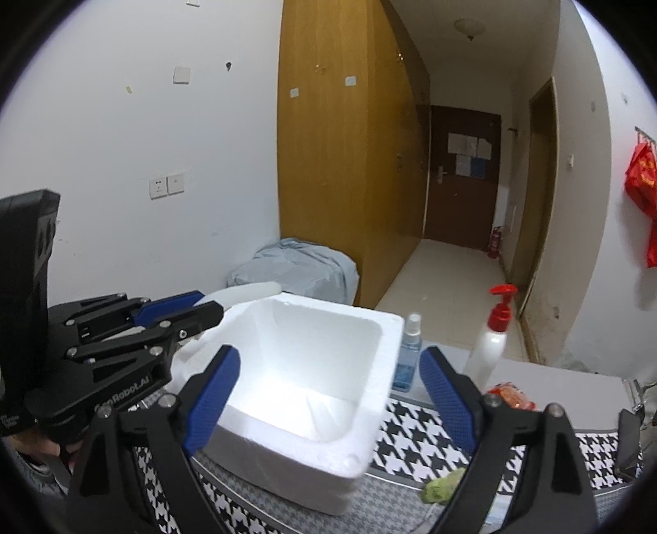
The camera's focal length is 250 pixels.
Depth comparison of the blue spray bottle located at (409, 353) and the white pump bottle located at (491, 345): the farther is the blue spray bottle.
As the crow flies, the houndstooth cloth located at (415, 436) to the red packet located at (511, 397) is 16.5 centimeters.
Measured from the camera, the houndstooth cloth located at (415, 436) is 27.1 centimeters away.
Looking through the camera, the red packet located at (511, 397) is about 27.5 centimeters away.
